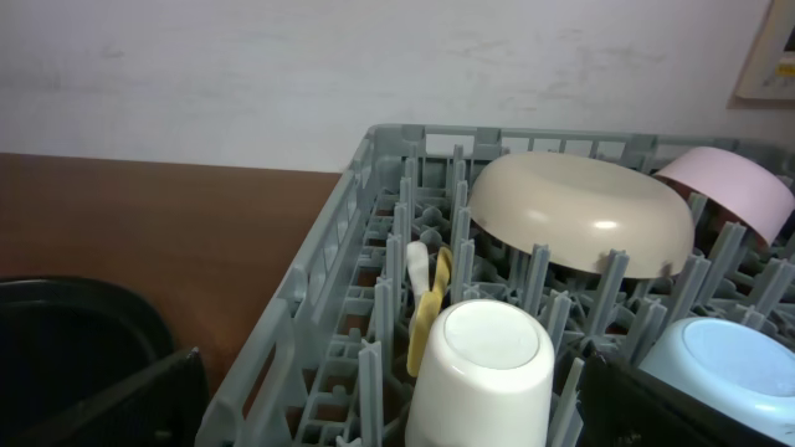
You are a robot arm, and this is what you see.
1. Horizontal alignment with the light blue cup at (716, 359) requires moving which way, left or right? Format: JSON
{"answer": "right"}
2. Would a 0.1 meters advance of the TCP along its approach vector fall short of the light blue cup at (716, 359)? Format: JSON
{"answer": false}
